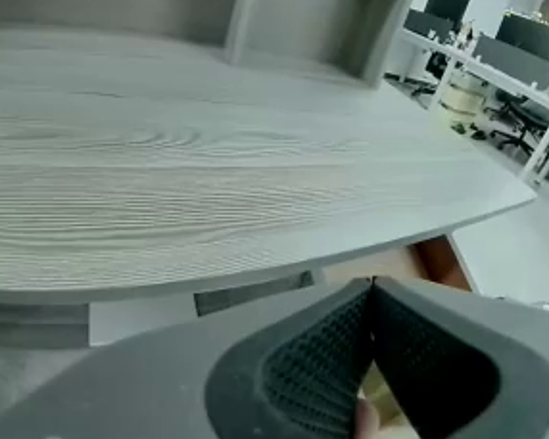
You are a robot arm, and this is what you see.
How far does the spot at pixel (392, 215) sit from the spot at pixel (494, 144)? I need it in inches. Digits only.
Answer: 124.2
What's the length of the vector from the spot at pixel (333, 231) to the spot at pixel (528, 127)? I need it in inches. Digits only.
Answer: 127.2
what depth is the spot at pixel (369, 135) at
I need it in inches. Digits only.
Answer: 11.9
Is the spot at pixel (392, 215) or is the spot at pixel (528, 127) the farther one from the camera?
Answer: spot at pixel (528, 127)
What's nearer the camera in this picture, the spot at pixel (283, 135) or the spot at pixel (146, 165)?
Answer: spot at pixel (146, 165)
